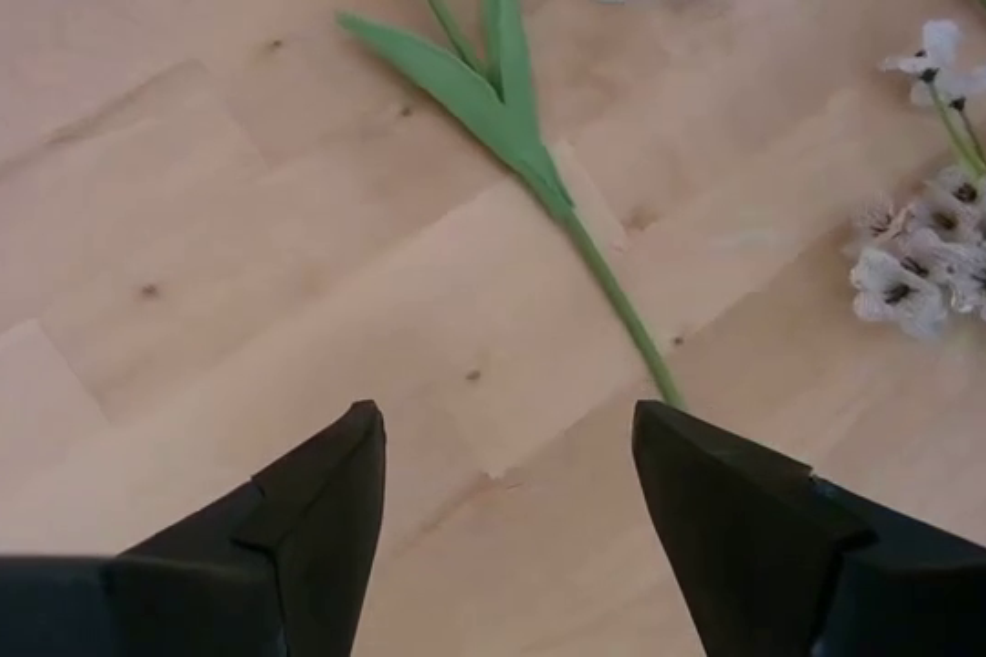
The green stem located at (596, 274) is to the right of the end effector, true? Reply YES or NO.
YES
What planar move lines the claw up with the white spray located at (943, 274), no forward motion (mm)? Roughly is fine. Don't use digits.
Right one hundred seventy-eight millimetres; up one millimetre
distance camera the green stem located at (596, 274)
Answer in mm. Roughly is fine. Don't use digits.
Two hundred thirty millimetres
